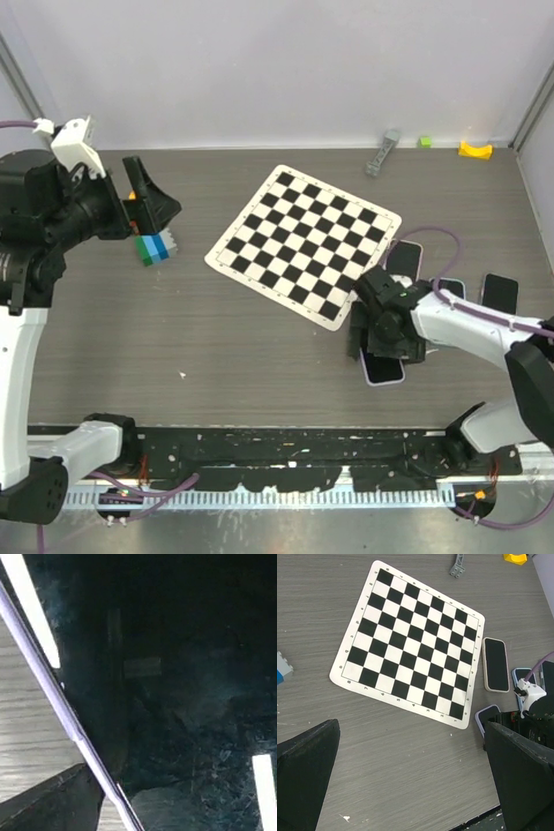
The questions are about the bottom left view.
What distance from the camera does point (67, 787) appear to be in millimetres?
132

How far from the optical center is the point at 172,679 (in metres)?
0.125

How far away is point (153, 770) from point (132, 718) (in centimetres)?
1.8

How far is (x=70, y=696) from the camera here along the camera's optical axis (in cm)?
13.4

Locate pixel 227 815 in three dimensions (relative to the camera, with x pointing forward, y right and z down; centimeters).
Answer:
(14.5, 2.6, 3.5)

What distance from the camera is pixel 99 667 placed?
128mm

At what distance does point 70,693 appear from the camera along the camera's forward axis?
0.439 feet

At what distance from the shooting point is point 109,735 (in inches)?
5.45

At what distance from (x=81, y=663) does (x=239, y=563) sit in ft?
0.147

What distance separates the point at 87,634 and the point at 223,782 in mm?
53

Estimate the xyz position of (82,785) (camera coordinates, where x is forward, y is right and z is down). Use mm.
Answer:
(142, -14, 25)

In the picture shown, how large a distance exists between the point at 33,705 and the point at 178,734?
41 mm

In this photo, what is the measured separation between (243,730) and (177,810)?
0.034 meters

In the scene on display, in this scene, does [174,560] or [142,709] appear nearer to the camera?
[174,560]

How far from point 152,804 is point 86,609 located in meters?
0.060

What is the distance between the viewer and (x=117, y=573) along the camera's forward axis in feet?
0.375

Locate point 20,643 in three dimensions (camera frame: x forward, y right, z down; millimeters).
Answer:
(130, -26, -11)

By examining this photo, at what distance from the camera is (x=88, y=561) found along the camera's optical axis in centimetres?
11.4

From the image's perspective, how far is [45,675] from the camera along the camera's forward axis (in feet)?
0.436
